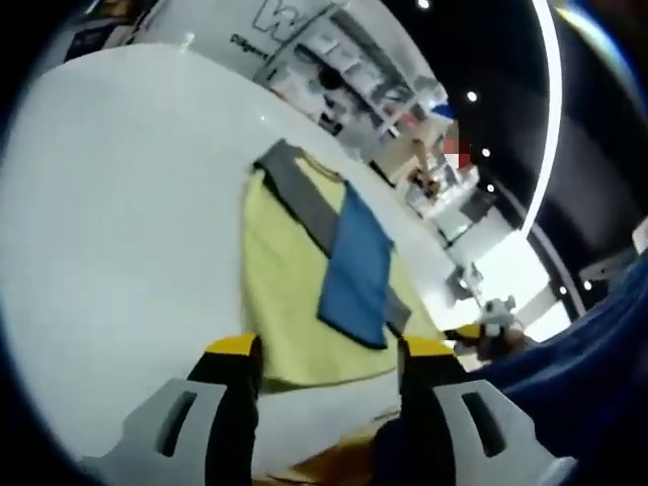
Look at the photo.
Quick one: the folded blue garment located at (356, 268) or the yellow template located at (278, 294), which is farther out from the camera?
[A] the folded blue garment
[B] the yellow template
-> A
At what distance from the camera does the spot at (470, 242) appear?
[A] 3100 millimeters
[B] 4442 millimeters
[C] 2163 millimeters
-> B
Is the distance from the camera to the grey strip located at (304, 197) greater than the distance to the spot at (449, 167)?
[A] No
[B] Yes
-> A
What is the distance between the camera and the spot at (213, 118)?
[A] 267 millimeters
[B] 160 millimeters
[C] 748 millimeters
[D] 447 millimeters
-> A
